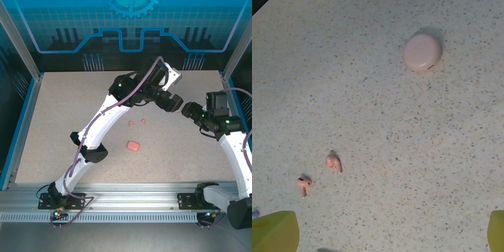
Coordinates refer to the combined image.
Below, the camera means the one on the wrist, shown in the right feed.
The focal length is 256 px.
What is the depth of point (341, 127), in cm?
38.9
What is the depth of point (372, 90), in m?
0.37
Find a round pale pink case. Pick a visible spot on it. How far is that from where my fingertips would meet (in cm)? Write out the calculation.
Where the fingertips would meet: pixel (392, 223), depth ≈ 9.3 cm
Round pale pink case: pixel (423, 51), depth ≈ 31.8 cm
Ahead = object depth − fingertip depth = 31.8 − 9.3 = 22.5 cm
Right of the fingertips ≈ 4.1 cm
Down from the fingertips ≈ -13.1 cm
Distance = √(ahead² + right² + down²) = √(22.5² + 4.1² + (-13.1)²) = 26.4 cm
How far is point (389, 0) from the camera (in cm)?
37.6
